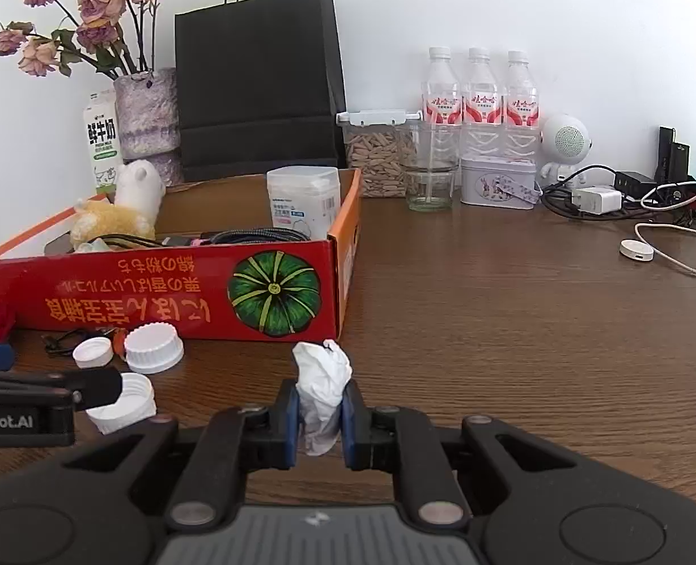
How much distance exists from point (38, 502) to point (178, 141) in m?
0.692

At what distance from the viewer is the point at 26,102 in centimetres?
73.3

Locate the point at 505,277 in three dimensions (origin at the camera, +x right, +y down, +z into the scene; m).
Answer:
(0.135, -0.004, 0.346)

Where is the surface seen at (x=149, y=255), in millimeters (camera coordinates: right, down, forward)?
(-126, -17, 248)

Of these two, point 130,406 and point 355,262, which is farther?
point 355,262

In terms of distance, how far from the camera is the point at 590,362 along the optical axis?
230 mm

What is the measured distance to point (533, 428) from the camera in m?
0.189

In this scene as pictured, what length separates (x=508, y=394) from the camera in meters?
0.215

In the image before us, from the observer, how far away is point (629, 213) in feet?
1.670

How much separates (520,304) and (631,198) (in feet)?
1.407

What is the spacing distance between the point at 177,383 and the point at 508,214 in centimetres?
43.9

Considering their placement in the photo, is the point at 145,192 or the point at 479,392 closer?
the point at 479,392

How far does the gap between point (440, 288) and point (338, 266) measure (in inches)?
4.53

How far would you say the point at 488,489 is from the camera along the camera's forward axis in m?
0.069

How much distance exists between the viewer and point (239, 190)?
1.493ft

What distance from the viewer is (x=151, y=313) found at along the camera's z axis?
0.885ft

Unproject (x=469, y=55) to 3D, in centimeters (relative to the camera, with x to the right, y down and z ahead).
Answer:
(19.2, -34.9, 56.6)

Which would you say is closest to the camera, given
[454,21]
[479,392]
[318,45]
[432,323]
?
[479,392]

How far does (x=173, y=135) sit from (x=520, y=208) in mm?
548

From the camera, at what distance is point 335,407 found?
121 mm

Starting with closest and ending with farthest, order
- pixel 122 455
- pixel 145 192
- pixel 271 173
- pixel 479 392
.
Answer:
pixel 122 455 → pixel 479 392 → pixel 271 173 → pixel 145 192

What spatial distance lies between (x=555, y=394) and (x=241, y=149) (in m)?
0.545

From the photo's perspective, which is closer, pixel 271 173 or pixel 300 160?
pixel 271 173
